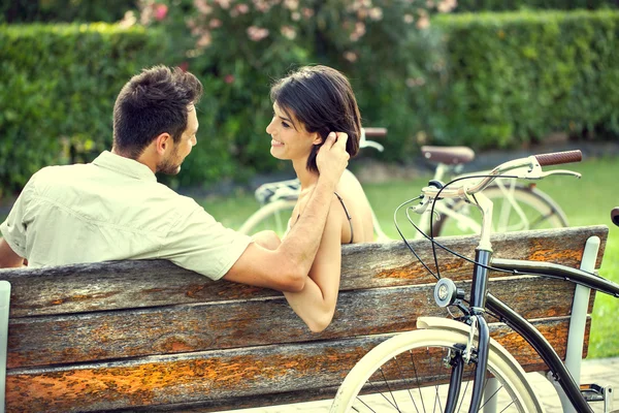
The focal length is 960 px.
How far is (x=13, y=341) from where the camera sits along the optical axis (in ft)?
8.20

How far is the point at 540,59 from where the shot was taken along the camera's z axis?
46.9 feet

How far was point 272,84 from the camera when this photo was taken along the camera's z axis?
354cm

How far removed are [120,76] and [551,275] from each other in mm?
8191

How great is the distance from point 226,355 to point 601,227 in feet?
4.10

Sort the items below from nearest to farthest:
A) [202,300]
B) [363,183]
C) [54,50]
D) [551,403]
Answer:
[202,300] → [551,403] → [54,50] → [363,183]

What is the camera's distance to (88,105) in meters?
10.3

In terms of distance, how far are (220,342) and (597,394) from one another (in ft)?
4.06

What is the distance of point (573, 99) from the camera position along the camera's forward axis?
14930 mm

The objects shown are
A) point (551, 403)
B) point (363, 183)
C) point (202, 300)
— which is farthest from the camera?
point (363, 183)

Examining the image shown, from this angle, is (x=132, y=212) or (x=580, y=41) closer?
(x=132, y=212)

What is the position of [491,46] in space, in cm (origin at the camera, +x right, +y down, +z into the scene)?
(260, -228, 1372)

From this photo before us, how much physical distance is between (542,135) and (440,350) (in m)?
12.1

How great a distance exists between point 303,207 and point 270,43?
860 centimetres

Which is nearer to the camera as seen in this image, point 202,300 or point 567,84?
point 202,300

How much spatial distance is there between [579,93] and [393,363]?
506 inches

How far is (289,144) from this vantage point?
3.28m

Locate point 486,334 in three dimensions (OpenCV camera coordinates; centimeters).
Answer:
(48, 35, 261)

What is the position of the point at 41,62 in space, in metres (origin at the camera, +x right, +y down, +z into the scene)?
(-2.80, -1.50, 10.03)

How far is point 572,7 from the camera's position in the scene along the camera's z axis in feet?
63.4

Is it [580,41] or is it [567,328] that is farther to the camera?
[580,41]

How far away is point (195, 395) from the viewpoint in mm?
2715

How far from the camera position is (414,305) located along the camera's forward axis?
9.52ft
